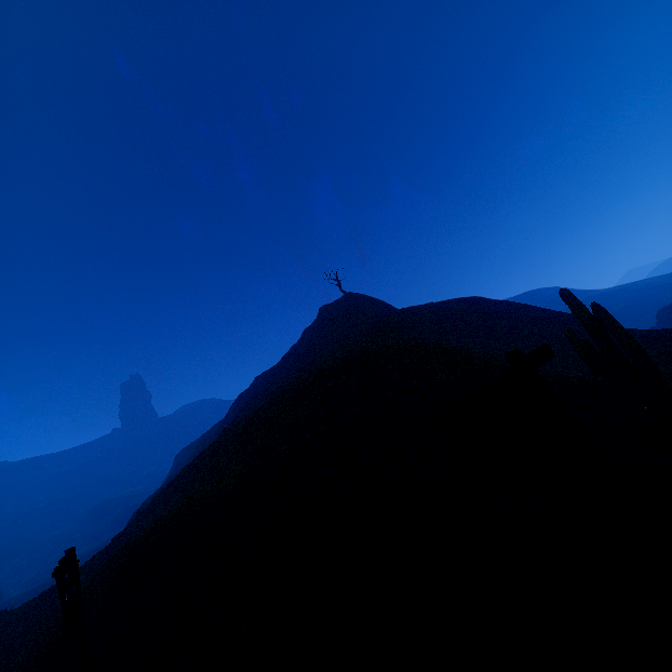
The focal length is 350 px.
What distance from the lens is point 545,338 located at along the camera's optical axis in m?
24.9

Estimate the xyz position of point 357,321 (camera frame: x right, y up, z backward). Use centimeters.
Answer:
(205, 148, -3460)

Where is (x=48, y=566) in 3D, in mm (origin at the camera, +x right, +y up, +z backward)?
(-60242, -48124, -72039)

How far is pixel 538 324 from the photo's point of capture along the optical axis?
27.8 metres

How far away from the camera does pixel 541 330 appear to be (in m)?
26.7

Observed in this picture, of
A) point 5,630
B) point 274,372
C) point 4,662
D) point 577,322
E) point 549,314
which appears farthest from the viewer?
point 274,372

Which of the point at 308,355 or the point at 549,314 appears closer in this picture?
the point at 549,314

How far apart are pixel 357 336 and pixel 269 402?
382 inches

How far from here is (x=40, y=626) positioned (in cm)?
1795

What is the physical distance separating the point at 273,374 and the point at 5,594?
77192 millimetres

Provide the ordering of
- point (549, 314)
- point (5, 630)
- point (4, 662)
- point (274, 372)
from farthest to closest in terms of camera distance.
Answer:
point (274, 372)
point (549, 314)
point (5, 630)
point (4, 662)

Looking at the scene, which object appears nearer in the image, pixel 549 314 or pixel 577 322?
pixel 577 322

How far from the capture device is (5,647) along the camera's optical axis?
57.1 feet

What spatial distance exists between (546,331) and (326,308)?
2358 cm

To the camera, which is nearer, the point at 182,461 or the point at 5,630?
the point at 5,630

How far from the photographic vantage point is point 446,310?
30830mm

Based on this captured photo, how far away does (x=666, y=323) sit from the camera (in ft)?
214

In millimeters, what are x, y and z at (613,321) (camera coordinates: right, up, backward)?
(8211, 439, -10329)

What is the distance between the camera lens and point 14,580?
71.0 m

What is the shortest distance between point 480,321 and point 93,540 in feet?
314

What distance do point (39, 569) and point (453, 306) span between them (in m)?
98.2

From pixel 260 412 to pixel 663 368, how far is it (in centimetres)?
1837

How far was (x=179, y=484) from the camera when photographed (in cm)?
2244
